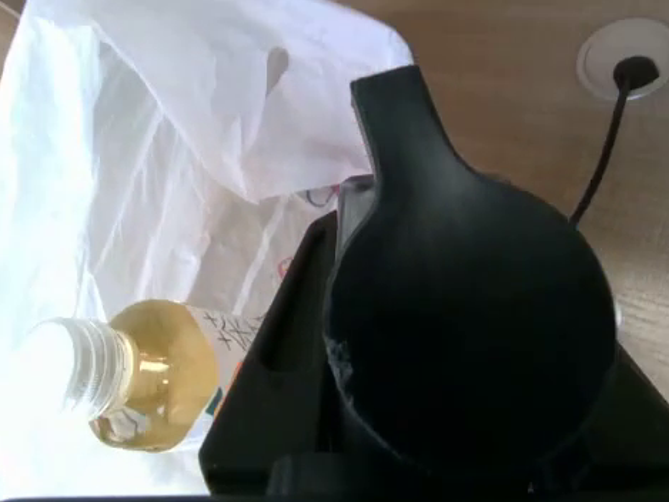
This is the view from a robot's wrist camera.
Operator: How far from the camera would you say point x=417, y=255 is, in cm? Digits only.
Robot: 6.2
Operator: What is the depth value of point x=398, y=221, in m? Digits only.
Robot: 0.064
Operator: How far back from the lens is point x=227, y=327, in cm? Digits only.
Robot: 24.1
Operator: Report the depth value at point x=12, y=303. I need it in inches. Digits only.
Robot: 9.7
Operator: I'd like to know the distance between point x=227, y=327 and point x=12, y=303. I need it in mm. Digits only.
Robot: 109
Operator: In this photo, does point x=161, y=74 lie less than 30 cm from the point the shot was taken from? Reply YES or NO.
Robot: YES.
